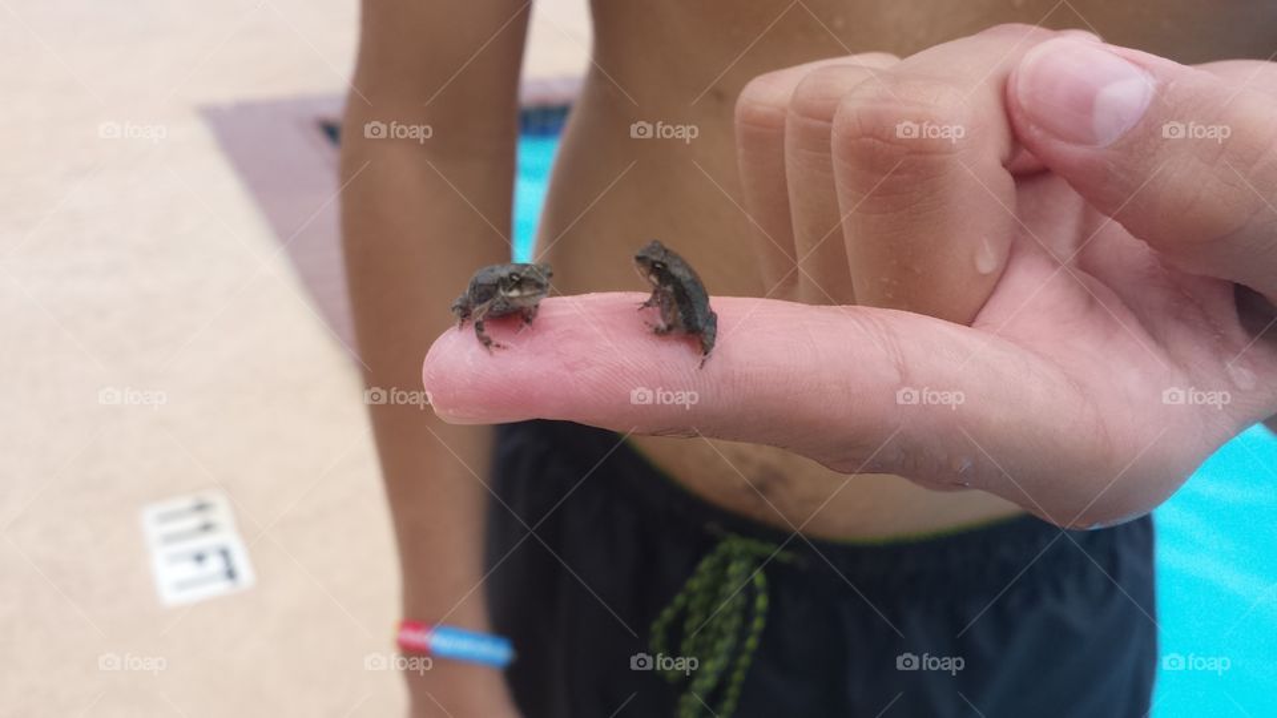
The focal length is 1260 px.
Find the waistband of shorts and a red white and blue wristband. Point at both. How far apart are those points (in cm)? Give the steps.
Waistband of shorts: at (834, 559), depth ≈ 56.0 cm
Red white and blue wristband: at (455, 644), depth ≈ 60.7 cm
Offset across the image ≈ 18.2 cm
Depth offset = 60.7 - 56.0 = 4.7 cm
Distance = sqrt(offset across the image^2 + depth offset^2) = sqrt(18.2^2 + 4.7^2) = 18.8 cm
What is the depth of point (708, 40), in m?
0.55
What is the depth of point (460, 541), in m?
0.62
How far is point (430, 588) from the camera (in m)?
0.63
